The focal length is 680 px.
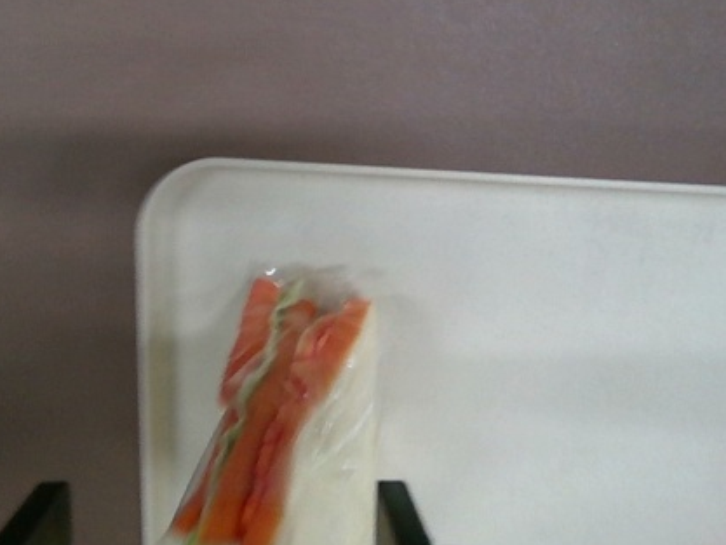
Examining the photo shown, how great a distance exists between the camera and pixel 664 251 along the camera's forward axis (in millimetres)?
288

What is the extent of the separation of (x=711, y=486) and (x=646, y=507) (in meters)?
0.03

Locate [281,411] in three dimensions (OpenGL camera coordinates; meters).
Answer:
(-0.029, -0.048, -0.235)

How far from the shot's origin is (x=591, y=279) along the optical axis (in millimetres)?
291

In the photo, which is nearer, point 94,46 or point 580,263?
point 94,46

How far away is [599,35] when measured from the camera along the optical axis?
0.27 meters

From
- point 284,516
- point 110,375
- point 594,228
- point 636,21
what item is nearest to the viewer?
point 284,516

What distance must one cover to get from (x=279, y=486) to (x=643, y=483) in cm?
18.6

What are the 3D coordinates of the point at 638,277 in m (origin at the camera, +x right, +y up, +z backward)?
(0.115, -0.002, -0.291)

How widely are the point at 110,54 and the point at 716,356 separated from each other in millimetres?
286

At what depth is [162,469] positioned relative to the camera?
1.026 ft

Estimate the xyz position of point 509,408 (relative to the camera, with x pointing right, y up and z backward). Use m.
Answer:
(0.064, -0.059, -0.307)

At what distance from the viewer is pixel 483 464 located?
1.030 feet

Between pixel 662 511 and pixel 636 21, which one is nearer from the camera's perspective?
pixel 636 21

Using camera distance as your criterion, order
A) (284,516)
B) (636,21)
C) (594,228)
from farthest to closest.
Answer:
(594,228) > (636,21) > (284,516)

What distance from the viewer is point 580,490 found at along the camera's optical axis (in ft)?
1.04

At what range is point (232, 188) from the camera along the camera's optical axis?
279 millimetres

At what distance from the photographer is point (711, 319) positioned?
0.30 meters

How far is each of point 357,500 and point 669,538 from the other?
0.15 metres

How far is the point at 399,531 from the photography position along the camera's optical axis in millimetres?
128

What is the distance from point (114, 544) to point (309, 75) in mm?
244

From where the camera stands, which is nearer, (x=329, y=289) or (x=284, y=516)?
(x=284, y=516)

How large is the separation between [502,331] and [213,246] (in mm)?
129
